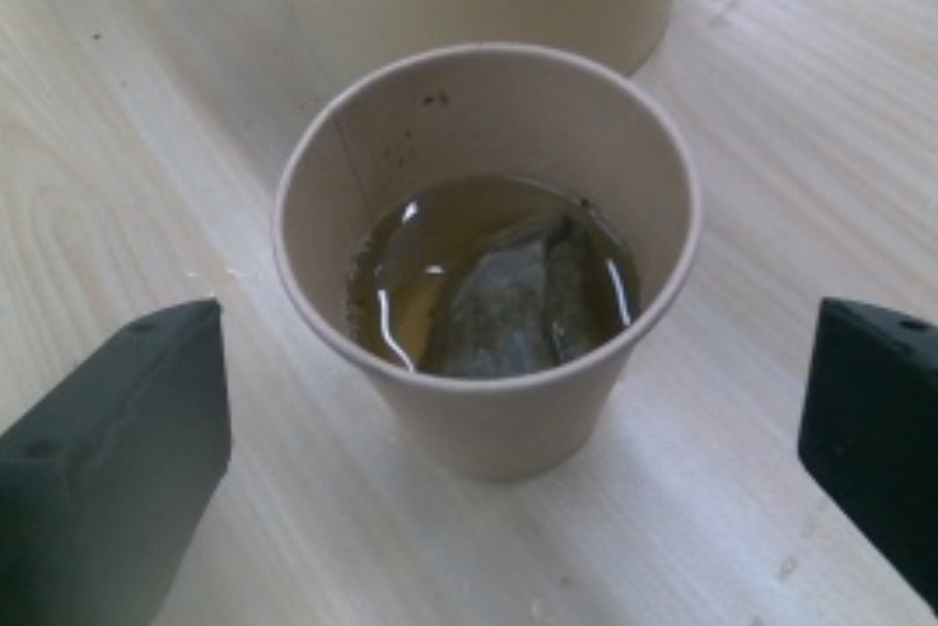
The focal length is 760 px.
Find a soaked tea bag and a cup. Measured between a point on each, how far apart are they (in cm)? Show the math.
Soaked tea bag: pixel (516, 319), depth ~ 15.4 cm
Cup: pixel (488, 110), depth ~ 15.8 cm
Gap in the image plane ~ 4.4 cm
Depth gap = 15.8 - 15.4 = 0.4 cm
Total distance = sqrt(gap in the image plane**2 + depth gap**2) = sqrt(4.4**2 + 0.4**2) = 4.4 cm
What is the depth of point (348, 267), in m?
0.16
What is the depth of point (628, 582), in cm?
17.3
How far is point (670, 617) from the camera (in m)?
0.17
